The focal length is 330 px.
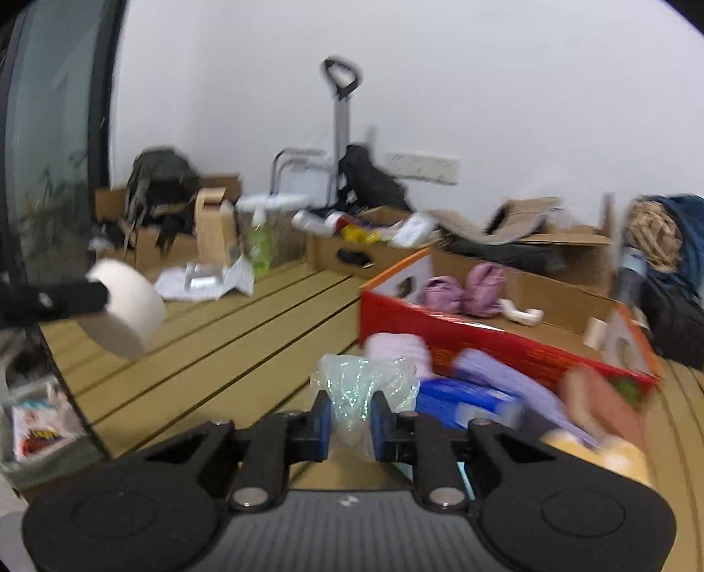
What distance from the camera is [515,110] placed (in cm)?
84.3

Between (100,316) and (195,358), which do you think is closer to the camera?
(100,316)

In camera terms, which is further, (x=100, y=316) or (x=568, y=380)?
(x=568, y=380)

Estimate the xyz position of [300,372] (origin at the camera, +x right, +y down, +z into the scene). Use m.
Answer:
(-0.050, 0.084, 0.317)

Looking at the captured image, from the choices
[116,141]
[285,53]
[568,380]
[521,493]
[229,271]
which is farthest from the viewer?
[116,141]

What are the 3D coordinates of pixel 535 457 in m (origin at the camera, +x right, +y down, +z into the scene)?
(0.045, 0.040, 0.064)

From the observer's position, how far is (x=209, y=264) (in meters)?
0.602

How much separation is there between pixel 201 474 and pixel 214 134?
1704mm

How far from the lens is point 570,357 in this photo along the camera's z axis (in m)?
0.243

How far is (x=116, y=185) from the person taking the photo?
138.2 cm

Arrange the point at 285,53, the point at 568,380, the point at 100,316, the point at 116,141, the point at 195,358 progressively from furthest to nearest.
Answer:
the point at 116,141 → the point at 285,53 → the point at 195,358 → the point at 568,380 → the point at 100,316

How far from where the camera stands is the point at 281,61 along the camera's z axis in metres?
1.158

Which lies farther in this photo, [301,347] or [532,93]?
[532,93]

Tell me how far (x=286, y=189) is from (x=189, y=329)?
1.060 meters

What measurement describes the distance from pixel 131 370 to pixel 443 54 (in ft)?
3.850

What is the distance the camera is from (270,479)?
57 mm

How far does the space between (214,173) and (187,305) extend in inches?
50.48

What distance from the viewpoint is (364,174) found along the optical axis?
91.9 centimetres

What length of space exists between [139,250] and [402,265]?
88.3 centimetres

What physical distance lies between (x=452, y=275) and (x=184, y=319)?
394 mm

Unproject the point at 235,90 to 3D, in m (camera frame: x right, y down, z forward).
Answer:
(-0.532, -0.921, 1.298)

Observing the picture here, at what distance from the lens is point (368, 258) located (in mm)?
558

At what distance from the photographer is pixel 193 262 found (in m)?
0.649
